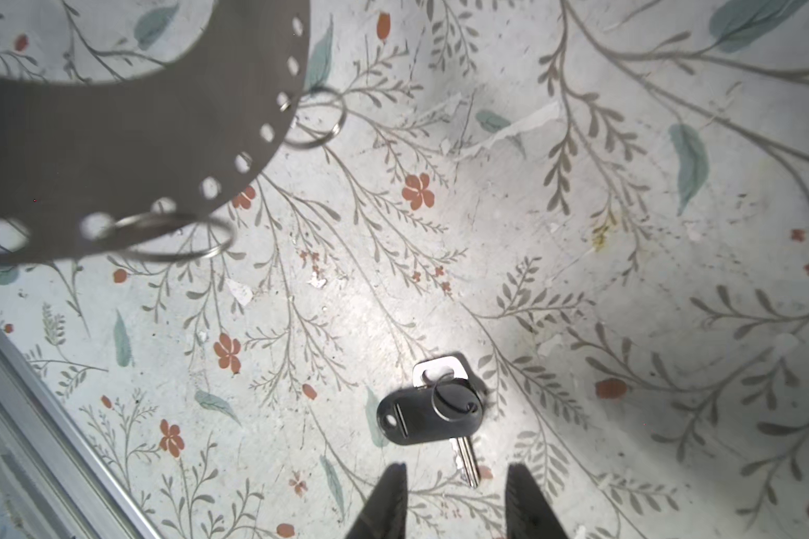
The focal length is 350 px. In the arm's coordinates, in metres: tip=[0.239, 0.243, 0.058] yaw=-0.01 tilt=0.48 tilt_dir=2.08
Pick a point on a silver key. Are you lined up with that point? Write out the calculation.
Silver key: at (442, 368)
Where the gripper would land: (481, 414)
Offset right in the picture ~ -0.017 m
Offset up in the picture ~ 0.015 m
Picture right, in the arm's axes = (cos(yaw), sin(yaw)) = (cos(-0.01), sin(-0.01)) = (1.000, -0.010)
Picture up, in the arm's axes = (-sin(yaw), cos(yaw)) = (0.010, 1.000)
Move = offset right * picture right + offset up * picture up = -0.017 * (1.000, -0.010) + 0.015 * (0.010, 1.000) = (-0.017, 0.015) m
Target = tip + move = (0.239, 0.243) + (-0.017, 0.015) = (0.222, 0.258) m
Length of the move = sqrt((-0.017)**2 + 0.015**2) = 0.023 m
Lined up (within 0.02 m)? 0.023 >= 0.02, so no
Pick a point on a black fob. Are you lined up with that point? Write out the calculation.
Black fob: at (427, 415)
Where the gripper would land: (481, 414)
Offset right in the picture ~ -0.022 m
Offset up in the picture ~ -0.003 m
Picture right, in the arm's axes = (cos(yaw), sin(yaw)) = (cos(-0.01), sin(-0.01)) = (1.000, -0.010)
Picture up, in the arm's axes = (-sin(yaw), cos(yaw)) = (0.010, 1.000)
Move = offset right * picture right + offset up * picture up = -0.022 * (1.000, -0.010) + (-0.003) * (0.010, 1.000) = (-0.022, -0.003) m
Target = tip + move = (0.239, 0.243) + (-0.022, -0.003) = (0.217, 0.240) m
Length of the move = sqrt((-0.022)**2 + (-0.003)**2) = 0.022 m
Lined up (within 0.02 m)? 0.022 >= 0.02, so no
